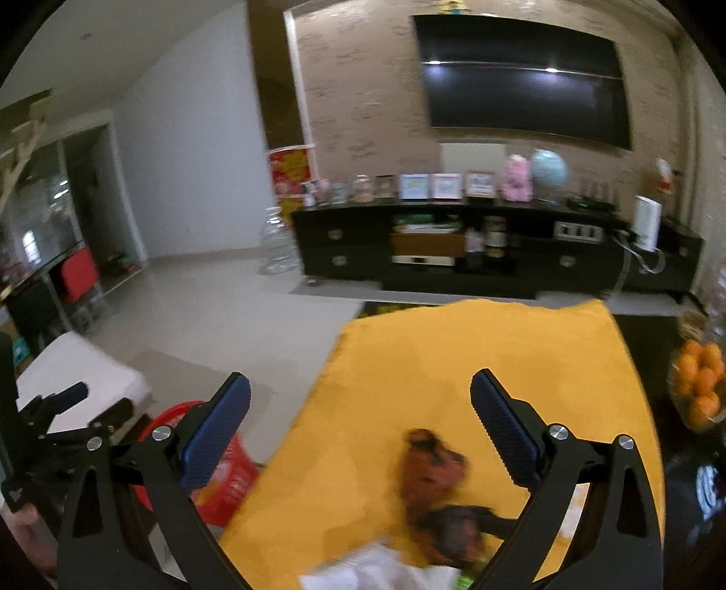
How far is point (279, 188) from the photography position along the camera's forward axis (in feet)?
5.65

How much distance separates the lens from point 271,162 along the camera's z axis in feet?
5.36

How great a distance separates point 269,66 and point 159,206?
1.90 m

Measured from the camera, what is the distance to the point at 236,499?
26.1cm

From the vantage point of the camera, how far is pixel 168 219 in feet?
7.58

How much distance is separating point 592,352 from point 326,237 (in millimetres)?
1202

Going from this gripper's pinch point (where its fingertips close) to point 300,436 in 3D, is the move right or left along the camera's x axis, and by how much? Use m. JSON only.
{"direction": "left", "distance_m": 0.081}

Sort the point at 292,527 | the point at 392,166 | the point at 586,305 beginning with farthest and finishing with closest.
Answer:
the point at 392,166 → the point at 586,305 → the point at 292,527

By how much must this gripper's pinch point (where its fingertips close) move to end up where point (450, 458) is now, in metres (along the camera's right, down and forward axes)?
(0.085, 0.118, 0.099)

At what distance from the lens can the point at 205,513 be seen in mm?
214

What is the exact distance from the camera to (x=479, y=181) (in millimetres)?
1051

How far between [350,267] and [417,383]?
1048 millimetres

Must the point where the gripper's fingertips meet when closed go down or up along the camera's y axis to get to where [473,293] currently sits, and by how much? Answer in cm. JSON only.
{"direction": "up", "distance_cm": 5.7}

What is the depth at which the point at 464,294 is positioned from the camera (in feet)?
4.08

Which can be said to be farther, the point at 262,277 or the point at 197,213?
the point at 197,213

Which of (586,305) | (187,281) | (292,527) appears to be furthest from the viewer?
(187,281)

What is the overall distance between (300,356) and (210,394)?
0.40 metres

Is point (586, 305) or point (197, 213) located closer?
point (586, 305)

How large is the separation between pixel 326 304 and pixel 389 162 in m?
0.87

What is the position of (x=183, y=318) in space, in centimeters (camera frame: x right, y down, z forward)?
(-108.5, 12.5, 146.1)

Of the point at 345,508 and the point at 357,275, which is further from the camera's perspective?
the point at 357,275

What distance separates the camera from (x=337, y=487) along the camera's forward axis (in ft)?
0.85

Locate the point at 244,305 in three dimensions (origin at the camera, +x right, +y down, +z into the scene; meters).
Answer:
(-0.656, 0.043, 1.478)

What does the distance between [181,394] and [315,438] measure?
0.93 meters

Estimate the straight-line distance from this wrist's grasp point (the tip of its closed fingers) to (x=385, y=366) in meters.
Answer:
0.30

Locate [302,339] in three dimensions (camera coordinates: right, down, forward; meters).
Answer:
(-0.243, 0.174, 1.142)

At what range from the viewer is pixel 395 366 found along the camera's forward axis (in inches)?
16.41
